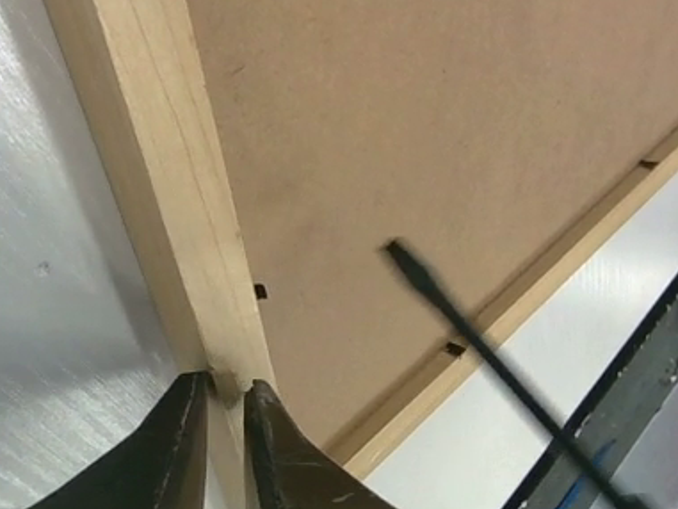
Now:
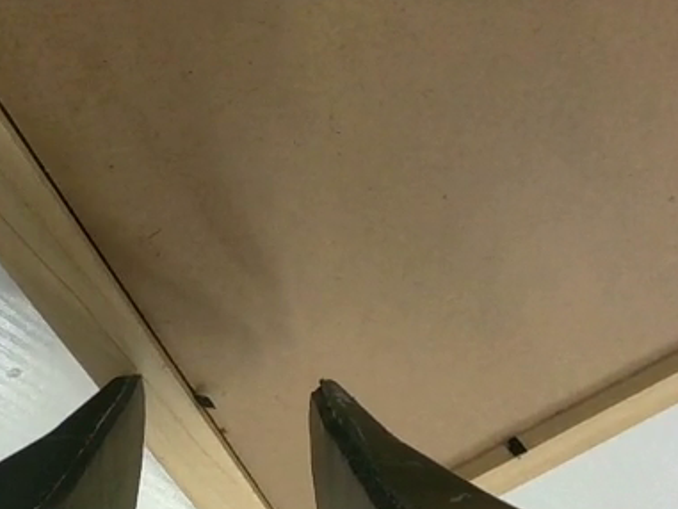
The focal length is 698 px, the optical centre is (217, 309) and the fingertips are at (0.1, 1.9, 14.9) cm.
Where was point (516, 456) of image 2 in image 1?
[457, 357]
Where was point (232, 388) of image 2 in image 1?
[278, 285]
